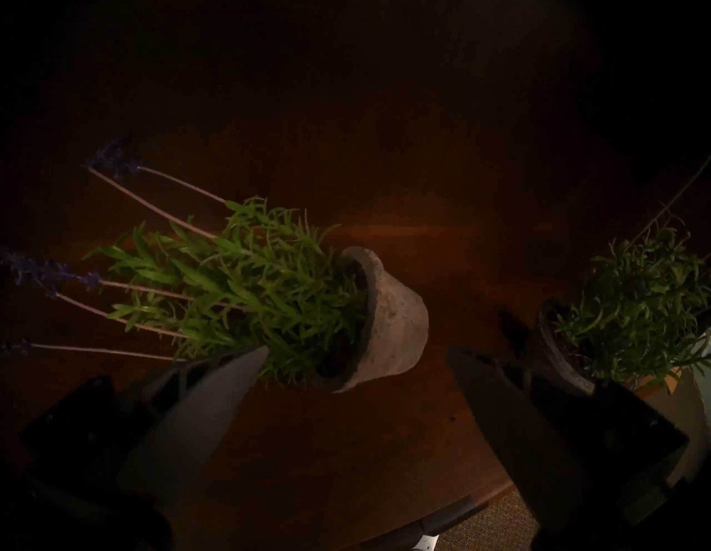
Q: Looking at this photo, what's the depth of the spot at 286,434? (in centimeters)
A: 17.3 centimeters
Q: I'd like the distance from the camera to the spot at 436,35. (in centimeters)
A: 18.2 centimeters
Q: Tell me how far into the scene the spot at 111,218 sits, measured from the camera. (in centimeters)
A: 22.3 centimeters
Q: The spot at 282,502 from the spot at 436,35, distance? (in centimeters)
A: 35.0 centimeters
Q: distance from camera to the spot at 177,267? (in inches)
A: 4.6 inches
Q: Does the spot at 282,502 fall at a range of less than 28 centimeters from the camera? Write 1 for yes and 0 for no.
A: 1
